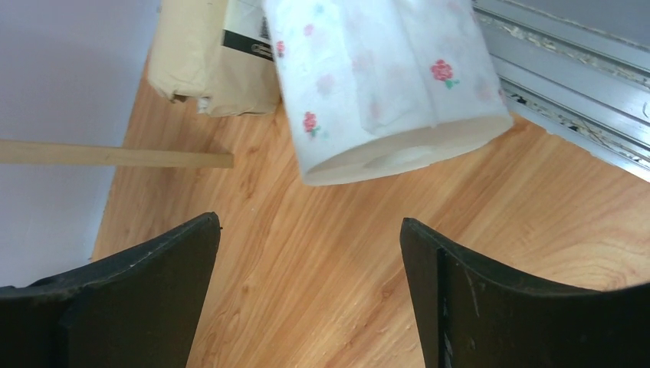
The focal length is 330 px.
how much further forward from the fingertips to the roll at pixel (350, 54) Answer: 1.8 inches.
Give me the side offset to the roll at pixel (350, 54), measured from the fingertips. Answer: 0.7 inches to the right.
